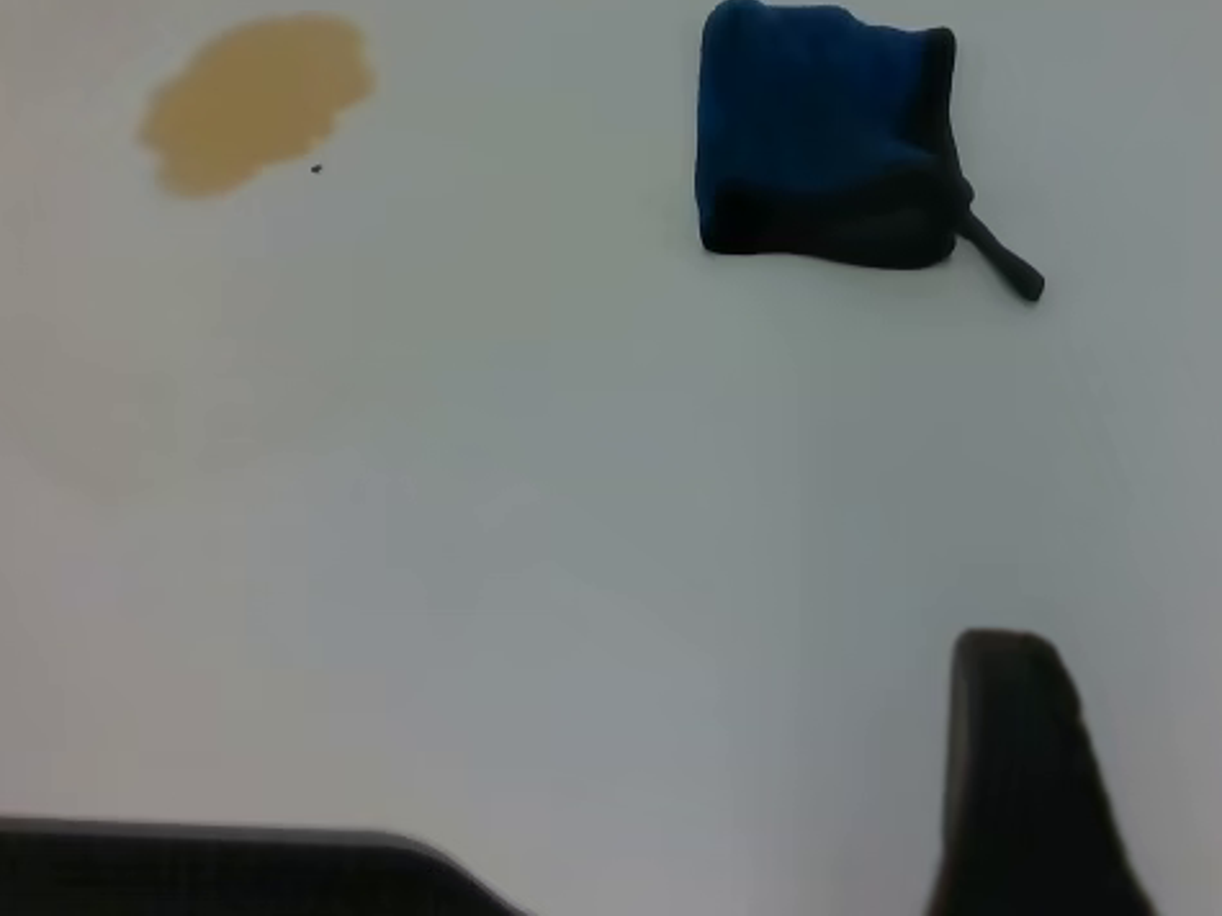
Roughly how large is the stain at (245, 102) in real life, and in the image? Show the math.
Physical size: about 9.1 cm
Edges: (150, 148), (364, 46)
Apparent size = sqrt((364 - 150)^2 + (148 - 46)^2) = 237 px
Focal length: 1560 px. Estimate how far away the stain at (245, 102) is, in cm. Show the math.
Depth = focal length * physical size / apparent size = 1560 * 9.1 / 237 = 59.9 cm
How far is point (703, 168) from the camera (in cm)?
57.8
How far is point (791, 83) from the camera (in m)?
0.593
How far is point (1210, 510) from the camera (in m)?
0.510
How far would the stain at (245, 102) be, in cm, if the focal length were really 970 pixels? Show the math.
Depth = focal length * physical size / apparent size = 970 * 9.1 / 237 = 37.2 cm
